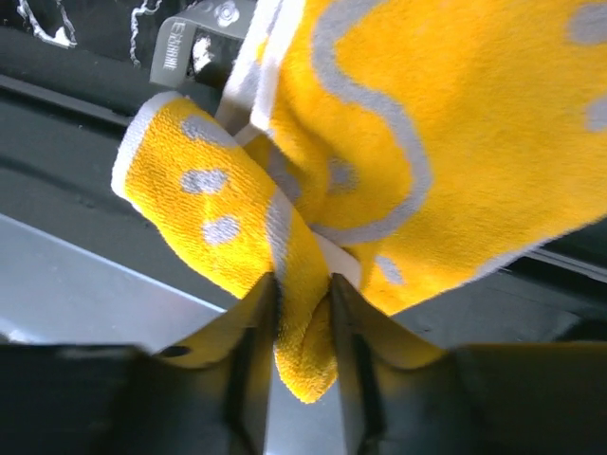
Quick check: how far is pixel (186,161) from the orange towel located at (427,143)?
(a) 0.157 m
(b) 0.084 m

(b)

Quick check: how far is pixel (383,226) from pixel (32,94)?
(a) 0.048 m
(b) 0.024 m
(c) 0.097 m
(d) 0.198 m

(d)

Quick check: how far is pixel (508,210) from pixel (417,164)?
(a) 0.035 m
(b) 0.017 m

(a)

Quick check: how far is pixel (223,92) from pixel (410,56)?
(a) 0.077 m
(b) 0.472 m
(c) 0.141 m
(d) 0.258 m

(a)

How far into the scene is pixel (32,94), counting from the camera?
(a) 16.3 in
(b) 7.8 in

(b)

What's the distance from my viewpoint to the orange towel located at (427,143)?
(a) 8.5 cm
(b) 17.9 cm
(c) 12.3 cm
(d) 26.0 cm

(c)

